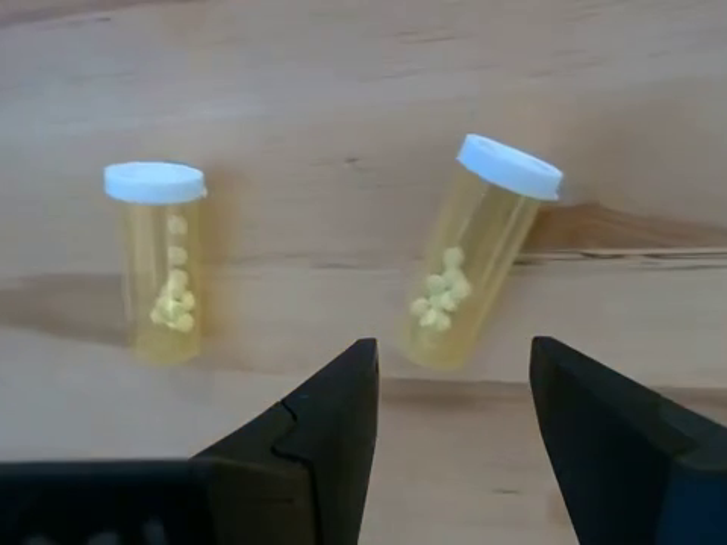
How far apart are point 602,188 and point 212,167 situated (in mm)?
119

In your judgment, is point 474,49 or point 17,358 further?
point 17,358

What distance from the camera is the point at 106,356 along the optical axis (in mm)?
203

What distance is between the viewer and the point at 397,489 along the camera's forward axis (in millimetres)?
182

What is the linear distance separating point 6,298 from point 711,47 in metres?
0.255

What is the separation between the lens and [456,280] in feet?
0.493

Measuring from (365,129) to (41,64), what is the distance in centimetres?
11.1

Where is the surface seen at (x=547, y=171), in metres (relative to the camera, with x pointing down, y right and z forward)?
(-0.027, 0.049, 0.127)

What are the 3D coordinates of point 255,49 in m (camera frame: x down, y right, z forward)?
(-0.065, -0.031, 0.147)

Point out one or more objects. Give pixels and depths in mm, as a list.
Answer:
- tilted yellow bottle (470, 258): 147 mm

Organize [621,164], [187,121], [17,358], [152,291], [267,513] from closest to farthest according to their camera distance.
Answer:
[267,513], [621,164], [187,121], [152,291], [17,358]

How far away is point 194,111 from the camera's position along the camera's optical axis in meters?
0.159

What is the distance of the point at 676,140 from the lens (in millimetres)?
121

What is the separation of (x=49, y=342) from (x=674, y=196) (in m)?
0.231

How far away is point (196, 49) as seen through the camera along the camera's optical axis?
15.3cm

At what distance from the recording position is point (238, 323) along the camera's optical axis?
0.589 ft

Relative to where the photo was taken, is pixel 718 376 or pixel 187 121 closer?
pixel 718 376

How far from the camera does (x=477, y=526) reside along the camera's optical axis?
17.7 cm
